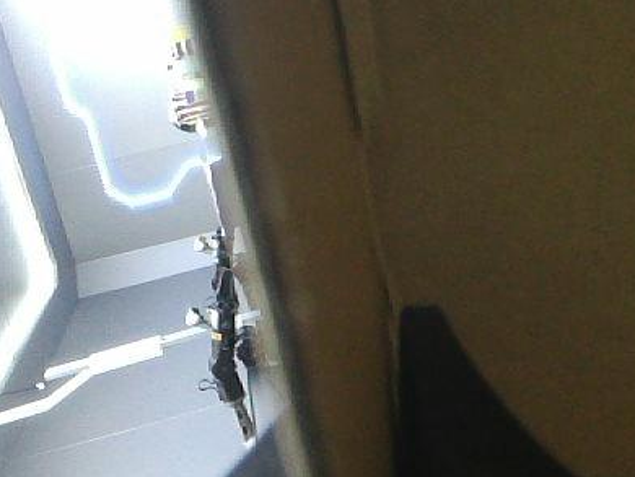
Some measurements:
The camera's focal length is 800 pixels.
**Find the depth of the point at [119, 186].**
About 13 ft.

**does the point at [131, 385] sit further than 9 ft away from the lens
Answer yes or no.**
yes

**What depth would a depth sensor at the camera report for the point at [10, 23]?**
Approximately 12 ft.

**Tell me how far into the scene the point at [85, 39] sits, measured from the camera.**
The camera is 12 ft from the point at [85, 39].

**distance the point at [131, 385] and the point at [121, 31]**
roughly 5 ft

**Is it more than 30 ft from the camera to the point at [139, 269]? Answer yes or no.**
no

**distance the point at [10, 23] and the point at [139, 269]**
4 ft

**How far apart, point to point, are the point at [70, 176] and the point at [85, 39]?**
Close to 2 ft.

